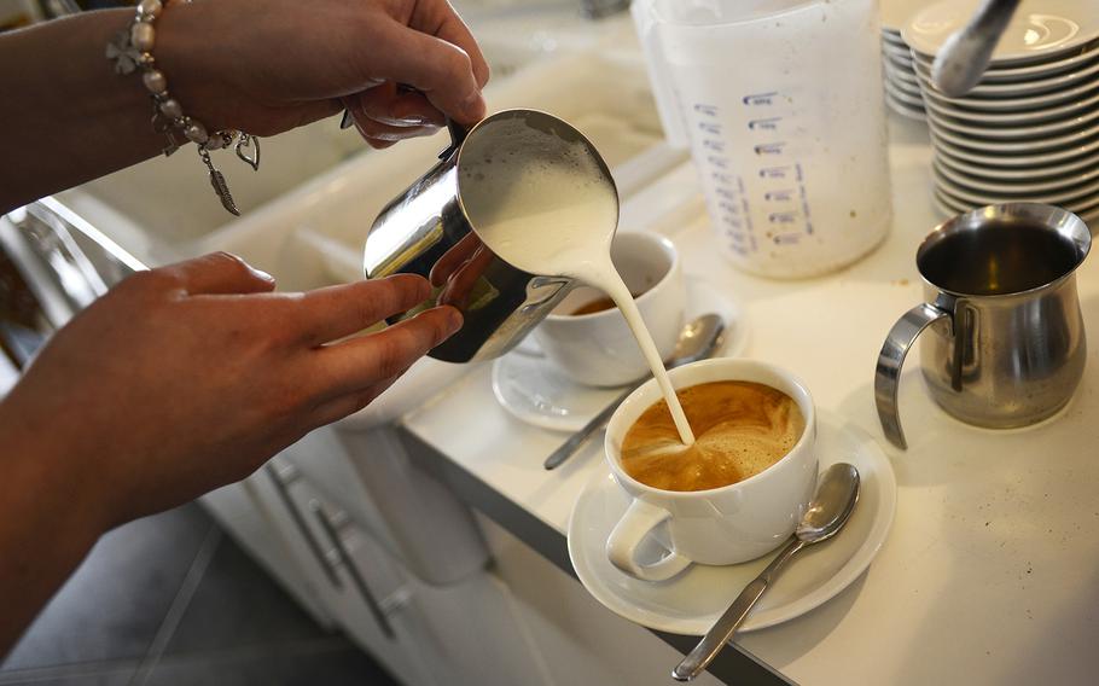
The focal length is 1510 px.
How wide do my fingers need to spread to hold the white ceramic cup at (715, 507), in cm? 9.3 cm
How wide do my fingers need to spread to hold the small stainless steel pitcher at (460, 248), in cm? 9.6 cm
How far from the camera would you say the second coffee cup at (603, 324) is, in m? 0.789 m
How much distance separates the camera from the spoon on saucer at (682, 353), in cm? 83.1 cm
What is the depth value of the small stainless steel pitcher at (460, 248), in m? 0.686 m
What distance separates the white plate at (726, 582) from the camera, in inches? 27.0 in
